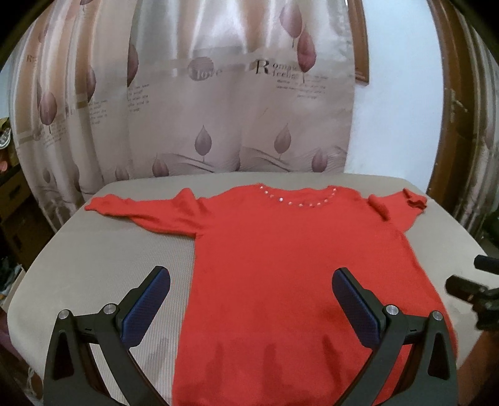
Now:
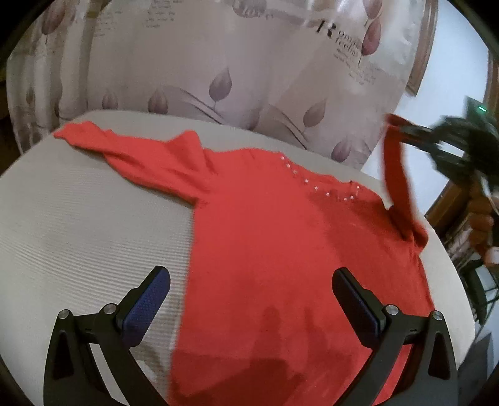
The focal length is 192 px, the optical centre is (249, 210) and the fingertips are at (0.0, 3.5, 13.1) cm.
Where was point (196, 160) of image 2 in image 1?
[191, 207]
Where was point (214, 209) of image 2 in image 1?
[210, 239]
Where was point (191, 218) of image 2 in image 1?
[193, 249]
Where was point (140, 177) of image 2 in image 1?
[158, 228]
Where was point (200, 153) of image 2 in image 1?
[193, 201]
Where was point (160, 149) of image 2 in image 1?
[168, 205]
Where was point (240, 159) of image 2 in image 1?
[226, 197]
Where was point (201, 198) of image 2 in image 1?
[199, 233]
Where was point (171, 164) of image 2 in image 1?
[177, 214]
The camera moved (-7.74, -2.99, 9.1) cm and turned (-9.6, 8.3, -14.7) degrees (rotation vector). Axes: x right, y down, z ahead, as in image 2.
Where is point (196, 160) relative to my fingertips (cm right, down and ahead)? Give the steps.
Same point in image 1: (191, 207)
Lens distortion: small
Without the rotation = (191, 207) rotated by (9.6, -8.3, 14.7) degrees = (165, 154)
Shift in x = 165 - 196 = -31 px
Pixels from centre = 165 - 249 = -84 px
Depth = (focal length * move right - pixels from centre * move ahead) / shift = (192 * (-7.74) - (-84) * 9.1) / (-31) = (-1486.08 - (-764.4)) / (-31) = -721.68 / (-31) = 23.3 cm
Right of the camera: about -6.9 cm
Down from the camera: about -6.4 cm
From the fingertips = (right, down, depth) - fingertips = (-6.9, -6.4, 23.3) - (0.0, 3.5, 13.1) = (-6.9, -9.9, 10.2) cm
Between the fingers? no
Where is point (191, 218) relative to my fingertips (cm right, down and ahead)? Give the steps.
Same point in image 1: (193, 249)
Lens distortion: too large to triangulate
Estimated depth: about 19.6 cm
Right of the camera: about -6.2 cm
Down from the camera: about 0.9 cm
From the fingertips = (right, down, depth) - fingertips = (-6.2, 0.9, 19.6) - (0.0, 3.5, 13.1) = (-6.2, -2.6, 6.5) cm
Between the fingers? no
